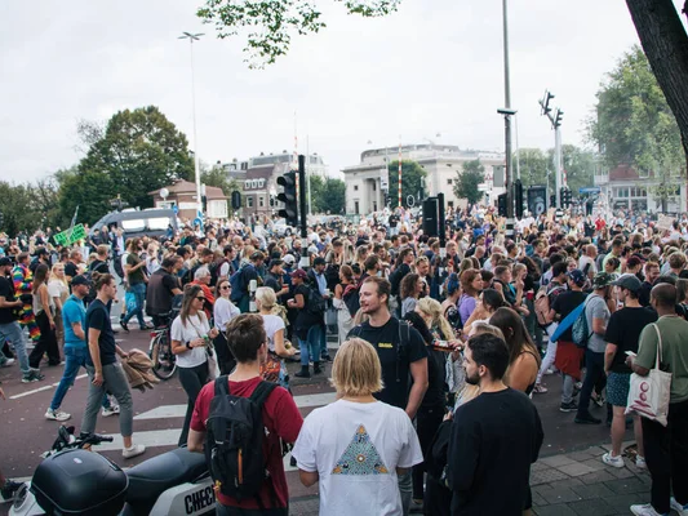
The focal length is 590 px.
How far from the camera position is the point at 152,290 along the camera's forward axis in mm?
10121

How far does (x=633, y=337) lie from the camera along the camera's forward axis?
5.36 metres

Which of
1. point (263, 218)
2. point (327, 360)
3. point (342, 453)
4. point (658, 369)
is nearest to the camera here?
point (342, 453)

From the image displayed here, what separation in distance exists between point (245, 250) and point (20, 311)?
158 inches

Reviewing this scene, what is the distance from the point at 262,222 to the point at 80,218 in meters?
31.6

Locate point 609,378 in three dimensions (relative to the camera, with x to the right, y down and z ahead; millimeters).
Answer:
(2493, 1132, 5532)

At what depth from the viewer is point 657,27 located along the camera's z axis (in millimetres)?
5021

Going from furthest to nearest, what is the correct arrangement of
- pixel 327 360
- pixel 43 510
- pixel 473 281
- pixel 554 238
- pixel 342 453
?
pixel 554 238
pixel 327 360
pixel 473 281
pixel 43 510
pixel 342 453

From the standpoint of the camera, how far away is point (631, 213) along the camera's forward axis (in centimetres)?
5225

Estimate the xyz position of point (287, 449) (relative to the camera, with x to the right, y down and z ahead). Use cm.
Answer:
(-34, 114, 351)

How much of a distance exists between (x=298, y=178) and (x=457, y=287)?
5.80 meters

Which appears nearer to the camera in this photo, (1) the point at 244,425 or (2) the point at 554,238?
(1) the point at 244,425

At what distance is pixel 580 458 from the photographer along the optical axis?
5787 millimetres

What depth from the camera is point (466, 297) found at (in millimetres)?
6987

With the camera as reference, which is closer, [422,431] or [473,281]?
[422,431]

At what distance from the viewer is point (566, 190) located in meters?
31.7

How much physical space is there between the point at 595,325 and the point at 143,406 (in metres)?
5.85

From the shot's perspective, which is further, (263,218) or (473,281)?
(263,218)

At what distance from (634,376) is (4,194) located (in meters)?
51.0

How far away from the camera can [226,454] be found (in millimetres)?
3028

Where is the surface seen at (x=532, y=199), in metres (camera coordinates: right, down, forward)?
(7.20, -2.24, 22.54)

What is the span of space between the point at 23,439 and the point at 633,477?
6.55 metres

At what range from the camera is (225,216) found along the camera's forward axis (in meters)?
51.0
